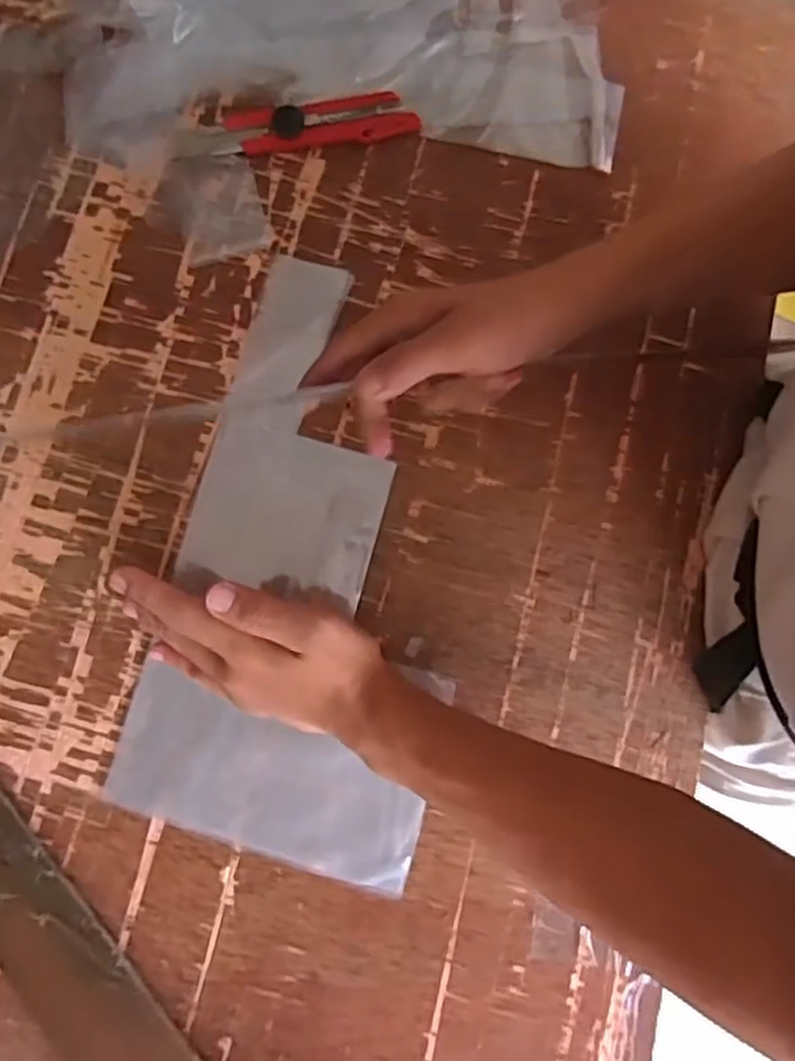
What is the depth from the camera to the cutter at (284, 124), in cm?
47.9
